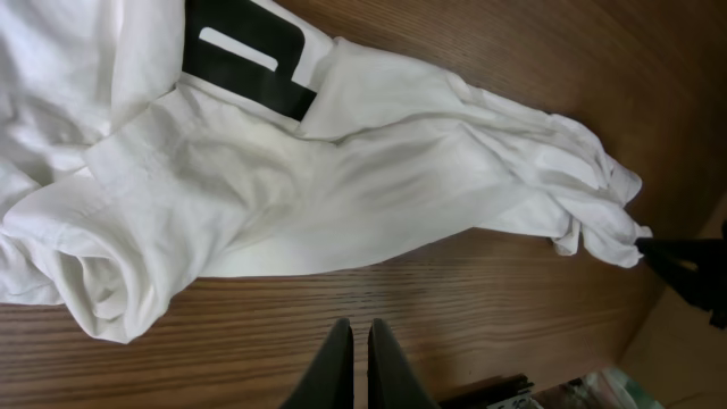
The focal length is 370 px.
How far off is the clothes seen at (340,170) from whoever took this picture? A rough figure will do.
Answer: 254 mm
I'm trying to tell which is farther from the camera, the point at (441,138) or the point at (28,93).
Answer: The point at (441,138)
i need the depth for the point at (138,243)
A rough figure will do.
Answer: 176 mm
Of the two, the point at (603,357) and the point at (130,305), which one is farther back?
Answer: The point at (603,357)
